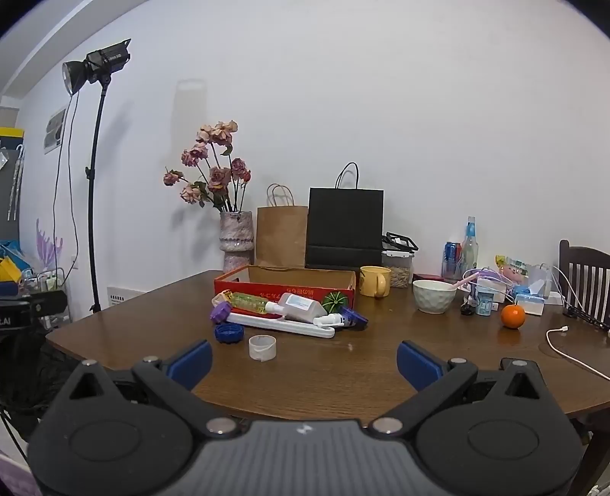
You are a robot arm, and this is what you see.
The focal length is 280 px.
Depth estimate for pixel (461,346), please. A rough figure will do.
48 centimeters
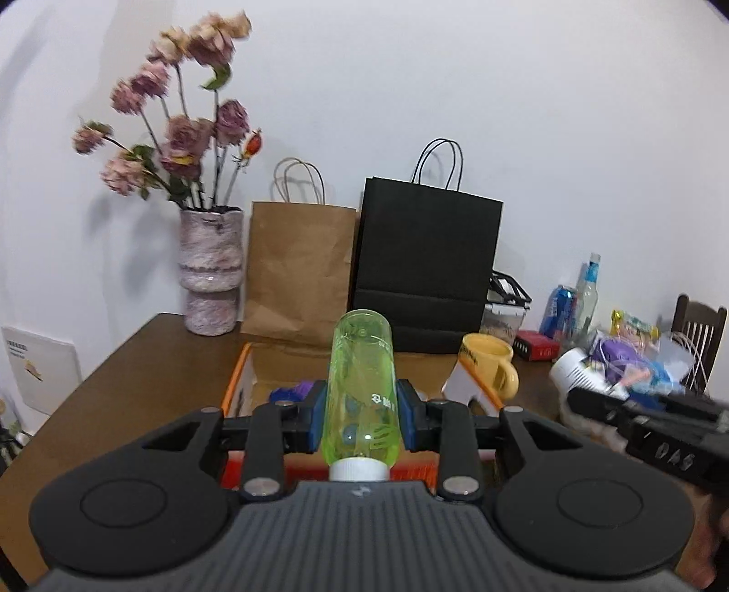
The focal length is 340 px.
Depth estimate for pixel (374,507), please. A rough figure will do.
5 centimeters
